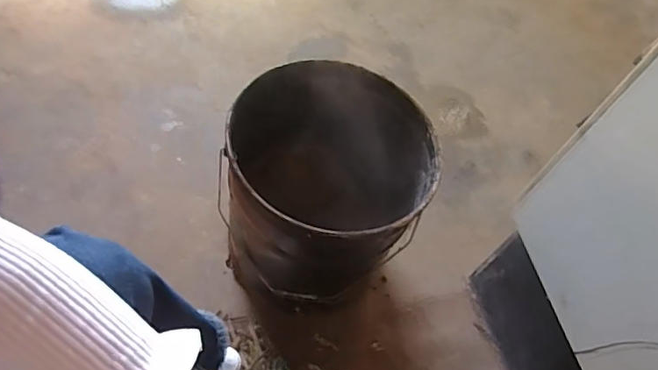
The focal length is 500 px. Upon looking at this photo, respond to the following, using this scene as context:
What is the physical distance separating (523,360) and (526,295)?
0.108m

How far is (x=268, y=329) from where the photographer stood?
0.876 meters

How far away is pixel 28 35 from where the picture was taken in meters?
1.237

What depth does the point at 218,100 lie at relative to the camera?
1183 millimetres

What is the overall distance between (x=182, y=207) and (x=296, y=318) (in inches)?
12.88

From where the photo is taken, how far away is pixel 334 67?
0.773m

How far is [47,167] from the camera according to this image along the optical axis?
1.017 m

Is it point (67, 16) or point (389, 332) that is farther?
point (67, 16)

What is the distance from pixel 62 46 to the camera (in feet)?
4.012

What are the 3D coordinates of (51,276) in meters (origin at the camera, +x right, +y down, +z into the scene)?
(-0.168, 0.056, 0.297)

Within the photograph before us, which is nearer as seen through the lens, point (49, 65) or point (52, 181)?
point (52, 181)

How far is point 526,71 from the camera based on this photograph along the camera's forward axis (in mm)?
1537

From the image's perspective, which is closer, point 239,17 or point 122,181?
point 122,181

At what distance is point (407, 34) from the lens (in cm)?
144.7

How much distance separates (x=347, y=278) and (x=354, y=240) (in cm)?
15.1

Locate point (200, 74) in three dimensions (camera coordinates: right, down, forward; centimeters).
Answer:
(-32.4, -28.0, 124.4)

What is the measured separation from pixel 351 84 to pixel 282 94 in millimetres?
110

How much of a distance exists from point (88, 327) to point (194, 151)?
2.695ft

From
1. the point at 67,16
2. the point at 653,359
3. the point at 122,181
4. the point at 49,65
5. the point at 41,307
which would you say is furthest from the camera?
the point at 67,16

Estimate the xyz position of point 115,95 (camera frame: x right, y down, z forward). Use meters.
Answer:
(-0.504, -0.212, 1.161)

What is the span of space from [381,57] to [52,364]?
3.820 ft

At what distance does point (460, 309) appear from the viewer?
0.945 metres

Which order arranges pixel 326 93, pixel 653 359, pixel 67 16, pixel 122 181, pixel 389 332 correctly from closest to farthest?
pixel 653 359, pixel 326 93, pixel 389 332, pixel 122 181, pixel 67 16
